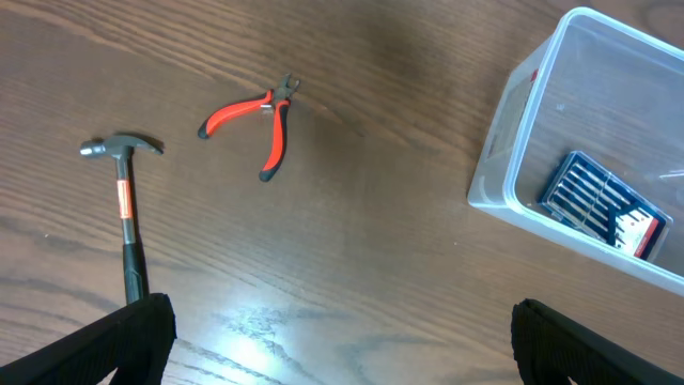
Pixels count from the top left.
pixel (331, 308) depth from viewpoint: 338 millimetres
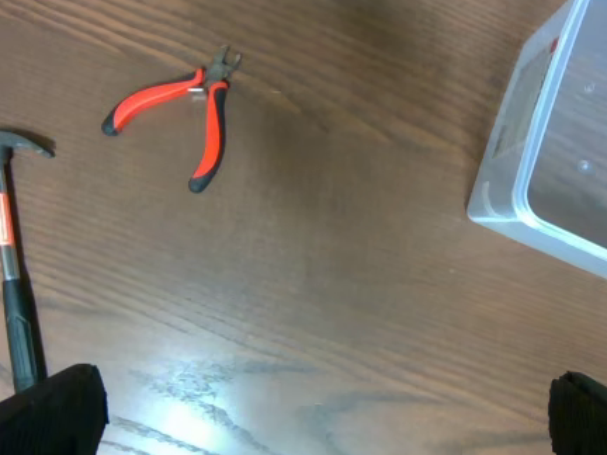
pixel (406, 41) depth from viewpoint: 361 millimetres
